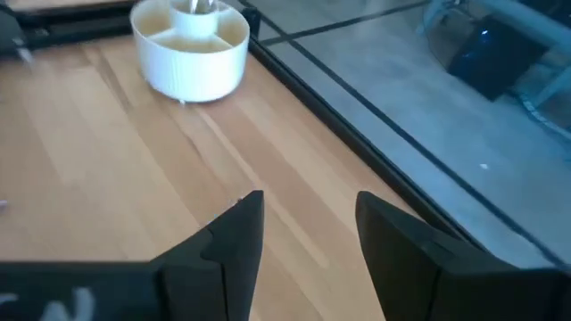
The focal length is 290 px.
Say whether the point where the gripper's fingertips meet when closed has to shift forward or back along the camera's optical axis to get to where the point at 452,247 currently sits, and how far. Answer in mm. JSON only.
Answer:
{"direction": "back", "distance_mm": 44}

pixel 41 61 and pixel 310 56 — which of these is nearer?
pixel 41 61

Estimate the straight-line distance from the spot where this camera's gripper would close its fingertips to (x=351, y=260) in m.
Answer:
0.247

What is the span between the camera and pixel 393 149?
5.544 ft

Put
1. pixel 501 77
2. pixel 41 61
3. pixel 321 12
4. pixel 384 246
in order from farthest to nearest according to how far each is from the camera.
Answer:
pixel 321 12 → pixel 501 77 → pixel 41 61 → pixel 384 246

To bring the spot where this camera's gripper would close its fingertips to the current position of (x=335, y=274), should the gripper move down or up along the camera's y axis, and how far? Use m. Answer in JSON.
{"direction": "down", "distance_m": 0.104}

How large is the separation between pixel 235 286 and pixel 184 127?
1.170ft

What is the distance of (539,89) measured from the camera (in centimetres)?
229.0

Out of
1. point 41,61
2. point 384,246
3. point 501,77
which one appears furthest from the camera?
point 501,77

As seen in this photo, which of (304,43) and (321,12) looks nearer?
(304,43)

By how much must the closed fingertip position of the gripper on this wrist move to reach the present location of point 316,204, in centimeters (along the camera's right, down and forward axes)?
(2.7, 3.5, 25.4)

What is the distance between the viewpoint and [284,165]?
1.277 ft

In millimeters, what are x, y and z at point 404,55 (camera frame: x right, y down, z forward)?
(987, -882, 2411)

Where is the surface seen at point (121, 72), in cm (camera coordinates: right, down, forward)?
(-24.4, -13.2, 42.9)

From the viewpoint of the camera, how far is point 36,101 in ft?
1.199

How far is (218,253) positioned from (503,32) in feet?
8.871

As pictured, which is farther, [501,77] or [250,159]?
[501,77]

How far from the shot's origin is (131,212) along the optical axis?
1.006ft

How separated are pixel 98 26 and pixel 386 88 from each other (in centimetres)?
191.6

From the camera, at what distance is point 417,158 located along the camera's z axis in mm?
1693

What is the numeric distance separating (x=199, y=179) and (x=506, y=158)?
217.1cm

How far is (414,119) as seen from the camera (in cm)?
191.7

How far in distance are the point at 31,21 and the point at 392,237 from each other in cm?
58.1

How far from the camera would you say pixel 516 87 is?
218.7 centimetres

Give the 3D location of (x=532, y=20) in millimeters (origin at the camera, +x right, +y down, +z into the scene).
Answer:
(1751, -1008, 2054)

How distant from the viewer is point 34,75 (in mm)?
390

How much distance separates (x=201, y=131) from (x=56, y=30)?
0.278 m
